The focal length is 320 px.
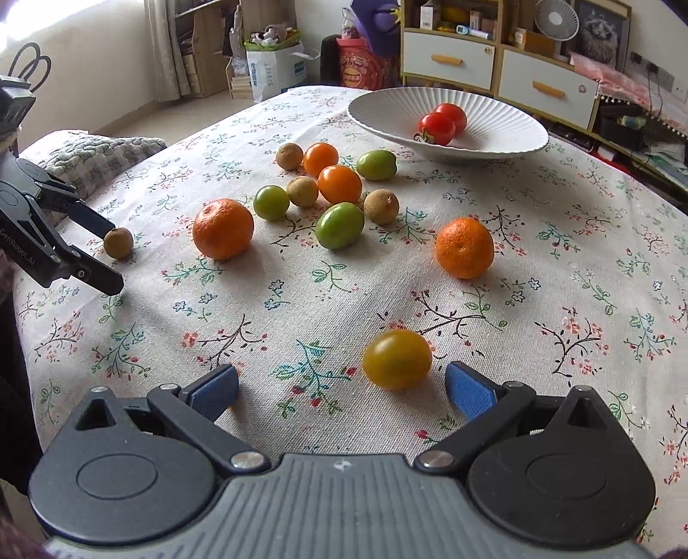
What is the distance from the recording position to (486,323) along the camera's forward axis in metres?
0.166

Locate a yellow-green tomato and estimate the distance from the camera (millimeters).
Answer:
(397, 359), 132 millimeters

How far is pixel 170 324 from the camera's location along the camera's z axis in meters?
0.173

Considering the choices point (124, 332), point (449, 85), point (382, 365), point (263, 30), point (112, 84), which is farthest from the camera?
point (112, 84)

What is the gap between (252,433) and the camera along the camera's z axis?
0.131 m

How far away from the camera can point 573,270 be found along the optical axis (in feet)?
0.619

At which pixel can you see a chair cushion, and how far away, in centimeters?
[95, 155], 30.7 centimeters

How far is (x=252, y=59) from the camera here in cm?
126.8

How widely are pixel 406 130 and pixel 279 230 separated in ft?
0.626

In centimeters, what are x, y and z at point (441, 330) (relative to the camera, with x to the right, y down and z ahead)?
(5.4, 2.0, 16.6)

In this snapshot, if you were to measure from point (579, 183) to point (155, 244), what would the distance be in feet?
1.399

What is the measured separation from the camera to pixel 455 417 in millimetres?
132

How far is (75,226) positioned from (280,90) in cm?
148.7

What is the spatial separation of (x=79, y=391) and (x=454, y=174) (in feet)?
1.090

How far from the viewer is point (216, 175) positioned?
292mm

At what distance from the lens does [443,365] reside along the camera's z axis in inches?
5.95

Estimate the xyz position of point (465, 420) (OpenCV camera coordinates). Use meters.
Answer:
(0.057, 0.059, 0.130)

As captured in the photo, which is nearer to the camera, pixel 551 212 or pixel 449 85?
pixel 551 212

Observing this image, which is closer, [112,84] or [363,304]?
[363,304]
